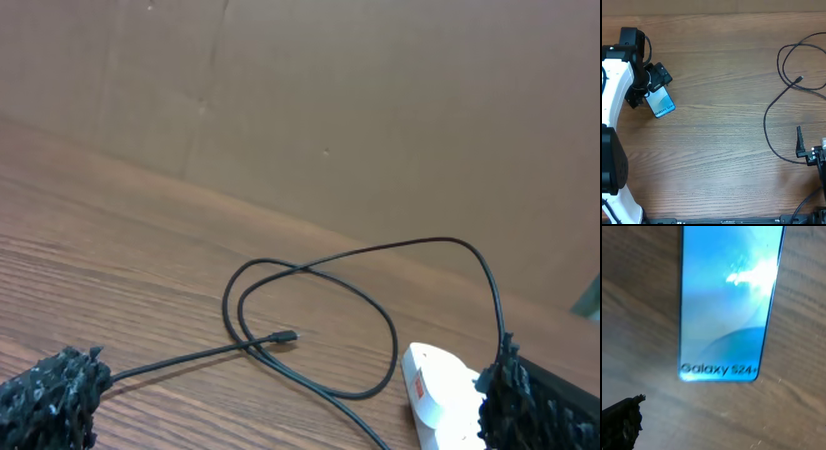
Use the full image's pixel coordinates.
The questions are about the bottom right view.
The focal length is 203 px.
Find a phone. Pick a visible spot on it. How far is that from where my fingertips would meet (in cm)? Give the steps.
Where the fingertips would meet: at (735, 409), depth ≈ 9.5 cm
Phone: at (726, 301), depth ≈ 16.3 cm
Forward = object depth − fingertip depth = 16.3 − 9.5 = 6.8 cm
Right of the fingertips ≈ -0.8 cm
Down from the fingertips ≈ -6.4 cm
Total distance = √(forward² + right² + down²) = √(6.8² + (-0.8)² + (-6.4)²) = 9.4 cm
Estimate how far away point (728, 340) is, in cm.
17.5
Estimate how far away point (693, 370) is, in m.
0.182
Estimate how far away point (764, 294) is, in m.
0.165
